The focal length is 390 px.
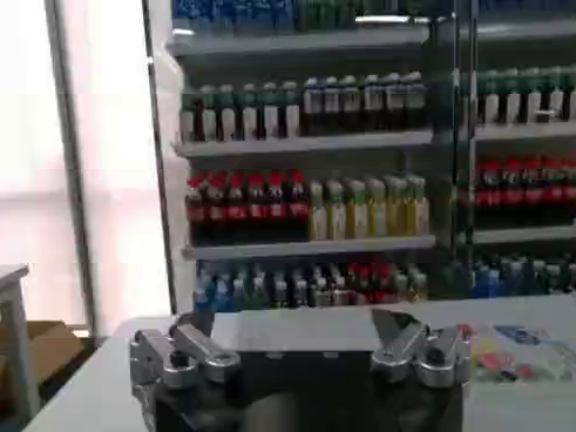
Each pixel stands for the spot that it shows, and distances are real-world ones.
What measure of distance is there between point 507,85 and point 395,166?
0.511m

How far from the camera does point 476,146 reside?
5.440ft

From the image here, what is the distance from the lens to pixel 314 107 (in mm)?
1345

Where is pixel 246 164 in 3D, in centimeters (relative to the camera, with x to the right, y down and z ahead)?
(-17.7, -21.7, 165.1)

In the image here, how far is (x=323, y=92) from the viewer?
1.343 m

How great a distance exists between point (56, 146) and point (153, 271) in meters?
0.797

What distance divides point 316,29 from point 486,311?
3.761 feet

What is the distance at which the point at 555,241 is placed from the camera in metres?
1.589

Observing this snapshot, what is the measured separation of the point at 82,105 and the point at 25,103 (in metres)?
0.290

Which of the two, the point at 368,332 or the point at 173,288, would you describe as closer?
the point at 368,332

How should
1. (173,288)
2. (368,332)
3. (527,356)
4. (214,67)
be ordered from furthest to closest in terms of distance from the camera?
1. (214,67)
2. (173,288)
3. (368,332)
4. (527,356)

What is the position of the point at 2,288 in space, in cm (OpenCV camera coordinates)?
(-69.5, 17.5, 90.4)

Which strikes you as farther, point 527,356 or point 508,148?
point 508,148

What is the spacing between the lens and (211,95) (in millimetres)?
1332

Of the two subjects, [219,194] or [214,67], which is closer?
[219,194]

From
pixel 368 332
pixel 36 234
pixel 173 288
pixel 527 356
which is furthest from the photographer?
pixel 36 234

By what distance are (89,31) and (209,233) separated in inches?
48.60

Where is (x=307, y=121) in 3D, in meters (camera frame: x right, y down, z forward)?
(0.068, -0.331, 1.367)

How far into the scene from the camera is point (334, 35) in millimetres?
1340

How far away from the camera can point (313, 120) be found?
1.364 metres

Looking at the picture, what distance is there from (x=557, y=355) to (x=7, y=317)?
1158mm

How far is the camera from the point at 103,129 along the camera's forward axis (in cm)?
189.0

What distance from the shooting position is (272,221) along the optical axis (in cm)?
138.3
